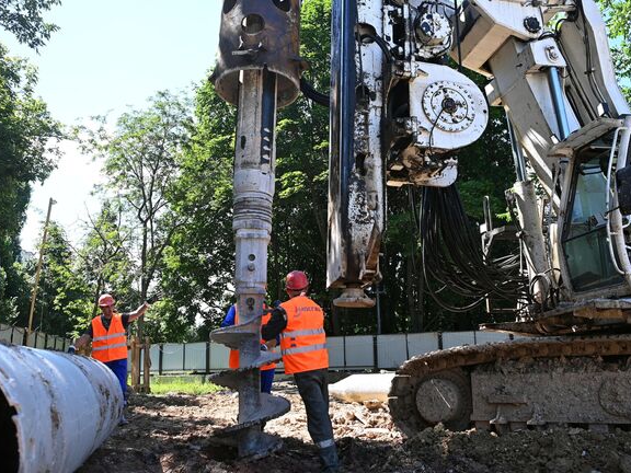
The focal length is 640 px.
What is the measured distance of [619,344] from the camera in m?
5.70

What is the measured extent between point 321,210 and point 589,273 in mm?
18466

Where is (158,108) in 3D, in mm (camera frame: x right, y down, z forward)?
(-6394, -5200, 26190)

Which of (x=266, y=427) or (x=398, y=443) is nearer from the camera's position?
(x=398, y=443)

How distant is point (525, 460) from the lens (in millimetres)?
5143

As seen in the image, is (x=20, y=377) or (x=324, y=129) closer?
(x=20, y=377)

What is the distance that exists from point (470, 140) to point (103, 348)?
193 inches

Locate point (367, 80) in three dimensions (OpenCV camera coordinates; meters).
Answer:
(0.50, -1.48, 6.04)

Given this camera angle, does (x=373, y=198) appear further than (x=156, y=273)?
No

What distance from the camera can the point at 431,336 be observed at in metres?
20.2

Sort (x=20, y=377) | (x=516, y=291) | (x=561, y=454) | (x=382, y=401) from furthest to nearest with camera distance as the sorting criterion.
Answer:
(x=382, y=401), (x=516, y=291), (x=561, y=454), (x=20, y=377)

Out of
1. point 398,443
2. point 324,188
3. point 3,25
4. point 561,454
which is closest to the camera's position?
point 561,454

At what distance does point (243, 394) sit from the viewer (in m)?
5.25

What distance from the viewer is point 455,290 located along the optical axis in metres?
7.11

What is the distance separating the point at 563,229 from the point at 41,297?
43.4m

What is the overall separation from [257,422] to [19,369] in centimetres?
240

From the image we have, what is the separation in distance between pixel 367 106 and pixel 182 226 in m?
20.7

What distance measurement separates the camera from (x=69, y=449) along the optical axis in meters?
3.43

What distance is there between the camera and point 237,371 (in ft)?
17.1

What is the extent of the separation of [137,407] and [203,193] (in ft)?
50.7

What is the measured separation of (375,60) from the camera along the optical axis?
612 cm

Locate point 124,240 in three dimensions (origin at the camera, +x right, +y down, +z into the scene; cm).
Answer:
(-832, 17, 2809)

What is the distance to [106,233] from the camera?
92.4 ft
